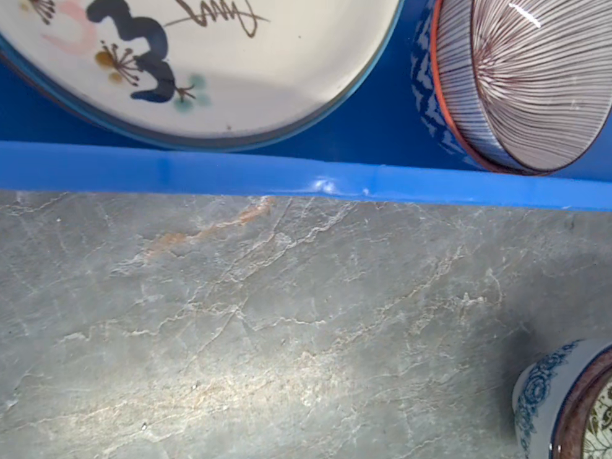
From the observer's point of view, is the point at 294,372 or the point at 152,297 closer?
the point at 152,297

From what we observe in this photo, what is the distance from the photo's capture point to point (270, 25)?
7.77 inches

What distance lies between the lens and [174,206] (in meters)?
0.223

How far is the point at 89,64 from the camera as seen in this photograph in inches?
6.40

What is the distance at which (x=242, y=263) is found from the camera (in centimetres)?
24.0

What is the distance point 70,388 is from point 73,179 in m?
0.140

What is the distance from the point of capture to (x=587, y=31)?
241mm

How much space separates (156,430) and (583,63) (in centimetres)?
29.9

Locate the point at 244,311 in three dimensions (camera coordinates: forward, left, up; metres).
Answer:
(0.242, 0.037, -0.046)

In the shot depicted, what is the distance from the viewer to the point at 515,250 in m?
0.325

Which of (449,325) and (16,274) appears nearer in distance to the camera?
(16,274)

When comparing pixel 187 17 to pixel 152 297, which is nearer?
pixel 187 17

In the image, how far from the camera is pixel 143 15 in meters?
0.176

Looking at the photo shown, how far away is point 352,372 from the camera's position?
0.901ft

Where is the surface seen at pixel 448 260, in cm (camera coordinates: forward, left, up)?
(30.0, -9.6, -2.1)

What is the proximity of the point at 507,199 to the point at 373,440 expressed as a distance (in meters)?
0.182

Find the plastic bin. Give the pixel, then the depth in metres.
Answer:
(176, 174), 0.128 metres

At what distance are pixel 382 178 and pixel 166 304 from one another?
136 mm
